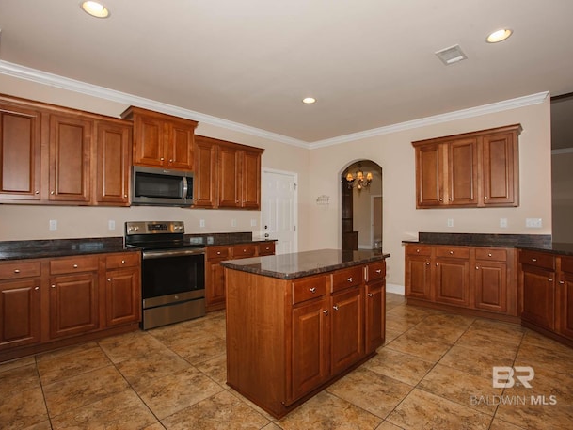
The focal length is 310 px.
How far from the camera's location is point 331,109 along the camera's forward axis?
4.39 metres

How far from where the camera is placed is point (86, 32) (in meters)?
2.57

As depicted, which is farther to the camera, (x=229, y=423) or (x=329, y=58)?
(x=329, y=58)

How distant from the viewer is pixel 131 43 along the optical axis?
8.98 ft

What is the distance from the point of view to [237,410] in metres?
2.06

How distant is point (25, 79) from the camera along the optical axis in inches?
129

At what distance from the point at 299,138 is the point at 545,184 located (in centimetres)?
385

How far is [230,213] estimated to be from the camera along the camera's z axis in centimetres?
503

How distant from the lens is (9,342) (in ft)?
8.98

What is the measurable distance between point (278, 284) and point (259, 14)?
201 cm

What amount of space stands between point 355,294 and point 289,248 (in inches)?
141

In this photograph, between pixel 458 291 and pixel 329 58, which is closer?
pixel 329 58

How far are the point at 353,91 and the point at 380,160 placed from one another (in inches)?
73.6

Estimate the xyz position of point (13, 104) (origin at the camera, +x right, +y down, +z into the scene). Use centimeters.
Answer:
(-255, -103, 291)

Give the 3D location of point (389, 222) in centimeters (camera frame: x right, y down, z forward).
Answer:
(174, 13, 521)

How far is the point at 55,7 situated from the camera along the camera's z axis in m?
2.27

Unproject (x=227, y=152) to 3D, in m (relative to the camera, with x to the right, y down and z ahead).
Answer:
(-0.89, -0.94, 4.68)

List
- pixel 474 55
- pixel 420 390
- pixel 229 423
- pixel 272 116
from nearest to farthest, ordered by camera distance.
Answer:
pixel 229 423 → pixel 420 390 → pixel 474 55 → pixel 272 116

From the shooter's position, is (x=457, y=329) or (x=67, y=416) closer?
(x=67, y=416)

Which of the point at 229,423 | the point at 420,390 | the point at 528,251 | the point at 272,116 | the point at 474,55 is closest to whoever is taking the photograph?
the point at 229,423

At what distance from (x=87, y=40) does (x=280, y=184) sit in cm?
370

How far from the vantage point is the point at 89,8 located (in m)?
2.28

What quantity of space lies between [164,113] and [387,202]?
12.1 ft
